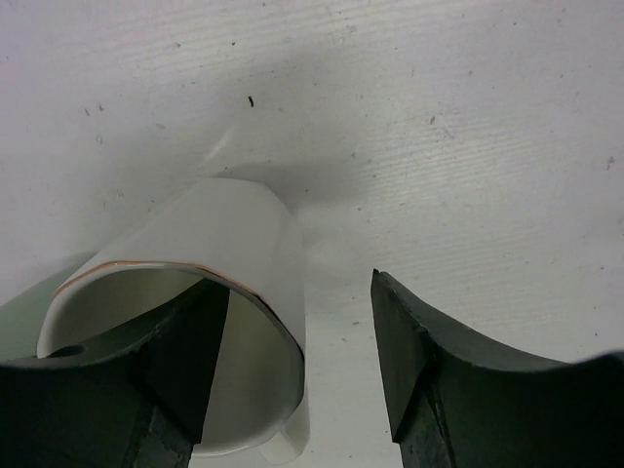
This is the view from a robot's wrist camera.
1. How far is the spot at 446,368 from me, looking through this camera?
70 mm.
2. How far apart, point to point, are the spot at 534,311 and the spot at 446,368?
212 mm.
3. How far is the spot at 581,163 from the spot at 417,31?
114 mm.
4. Let me know the depth of the spot at 581,163.
203 mm.
